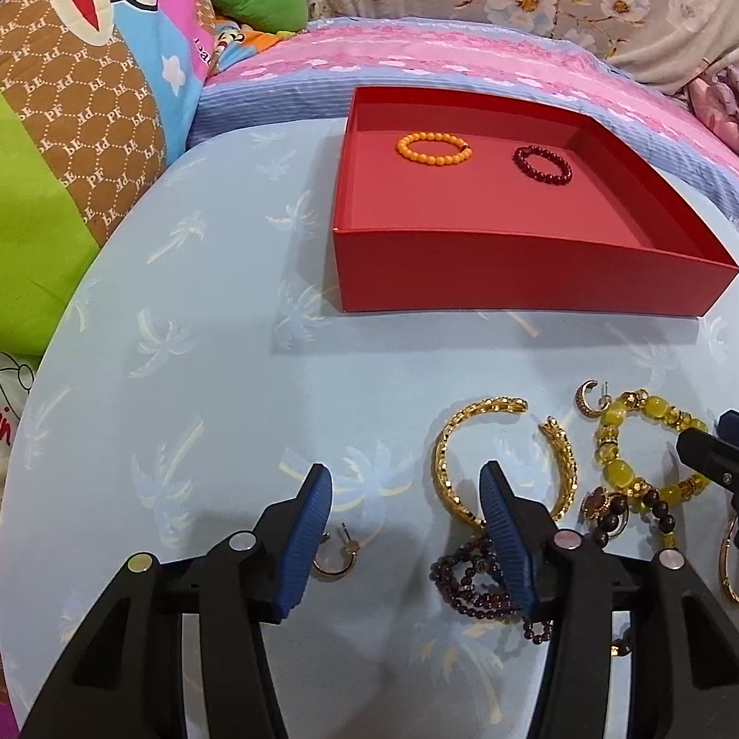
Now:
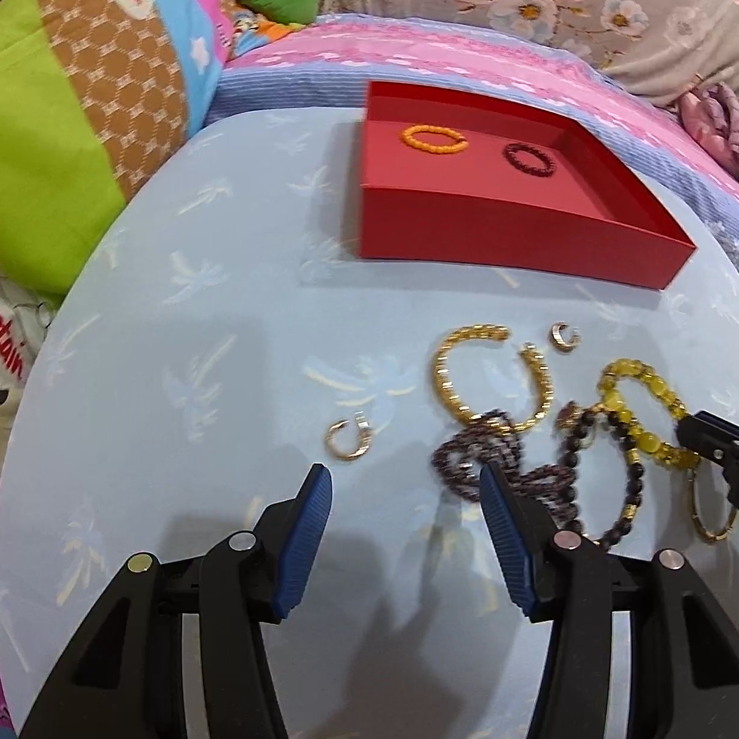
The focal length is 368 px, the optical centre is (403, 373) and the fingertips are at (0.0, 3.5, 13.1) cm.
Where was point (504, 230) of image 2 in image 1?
[520, 269]
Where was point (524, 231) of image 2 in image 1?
[544, 268]
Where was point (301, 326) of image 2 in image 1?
[276, 408]
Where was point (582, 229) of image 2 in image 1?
[615, 260]
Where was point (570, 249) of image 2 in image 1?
[598, 282]
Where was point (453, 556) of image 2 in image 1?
[456, 675]
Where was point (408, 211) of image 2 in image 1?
[396, 256]
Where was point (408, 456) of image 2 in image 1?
[403, 569]
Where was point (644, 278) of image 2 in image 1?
[682, 307]
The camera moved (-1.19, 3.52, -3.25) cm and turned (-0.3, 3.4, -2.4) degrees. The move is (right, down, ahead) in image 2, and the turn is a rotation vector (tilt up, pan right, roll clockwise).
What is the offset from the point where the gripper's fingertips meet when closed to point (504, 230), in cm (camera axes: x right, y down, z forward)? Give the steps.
In image 1: (520, 269)
Lens distortion: too large to triangulate
Estimated depth ≈ 19.1 cm
Right of the camera ≈ 5.7 cm
Down from the camera ≈ -8.1 cm
Offset = (right, down, depth) − fingertips = (5.7, -8.1, 19.1) − (0.0, 3.5, 13.1) = (5.7, -11.6, 6.0) cm
Between the fingers? no
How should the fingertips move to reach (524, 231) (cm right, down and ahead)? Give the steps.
In image 1: (544, 268)
Lens distortion: too large to triangulate
Estimated depth ≈ 19.1 cm
Right of the camera ≈ 6.9 cm
Down from the camera ≈ -8.2 cm
Offset = (right, down, depth) − fingertips = (6.9, -8.2, 19.1) − (0.0, 3.5, 13.1) = (6.9, -11.7, 6.0) cm
Between the fingers? no
